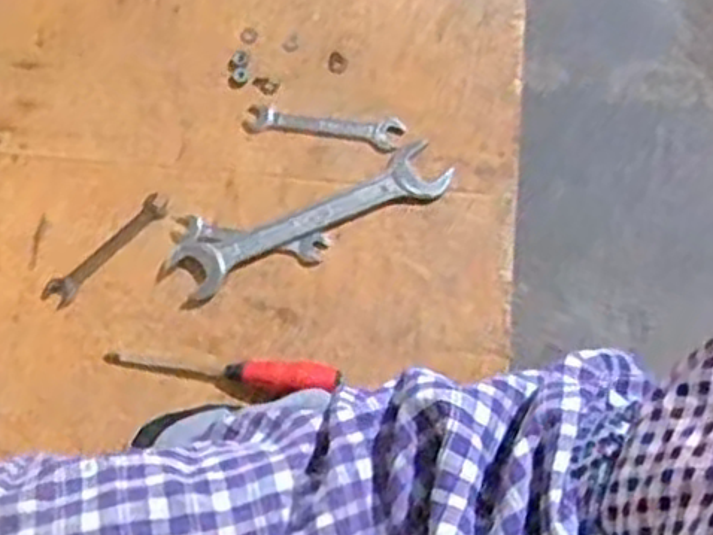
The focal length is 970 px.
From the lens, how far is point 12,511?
1.127 ft

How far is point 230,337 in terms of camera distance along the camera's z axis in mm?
926

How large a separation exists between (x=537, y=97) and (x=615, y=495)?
2.446ft

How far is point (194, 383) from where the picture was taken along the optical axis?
909 mm

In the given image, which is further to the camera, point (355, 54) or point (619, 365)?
point (355, 54)

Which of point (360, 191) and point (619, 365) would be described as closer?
point (619, 365)

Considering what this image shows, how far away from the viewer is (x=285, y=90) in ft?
3.222

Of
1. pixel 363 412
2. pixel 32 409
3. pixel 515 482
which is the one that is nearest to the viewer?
pixel 515 482

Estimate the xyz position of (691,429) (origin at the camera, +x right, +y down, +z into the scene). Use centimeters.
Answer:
(9.8, 4.8, 28.2)

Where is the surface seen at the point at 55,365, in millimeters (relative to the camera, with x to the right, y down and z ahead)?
(-283, 93, 924)

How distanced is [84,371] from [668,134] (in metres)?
0.629

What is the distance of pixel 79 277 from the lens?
93.1cm

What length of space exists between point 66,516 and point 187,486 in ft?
0.137

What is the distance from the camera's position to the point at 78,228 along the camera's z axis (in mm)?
947

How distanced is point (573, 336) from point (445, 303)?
134mm

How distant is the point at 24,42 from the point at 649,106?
2.132ft

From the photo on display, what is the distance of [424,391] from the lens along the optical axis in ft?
1.144

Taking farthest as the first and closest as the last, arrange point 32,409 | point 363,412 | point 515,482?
1. point 32,409
2. point 363,412
3. point 515,482

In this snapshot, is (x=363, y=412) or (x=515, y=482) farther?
(x=363, y=412)

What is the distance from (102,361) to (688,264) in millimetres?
588

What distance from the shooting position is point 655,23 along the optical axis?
42.46 inches

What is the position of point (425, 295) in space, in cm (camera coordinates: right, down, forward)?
(6.7, 2.7, 93.5)

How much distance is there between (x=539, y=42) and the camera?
3.315 feet
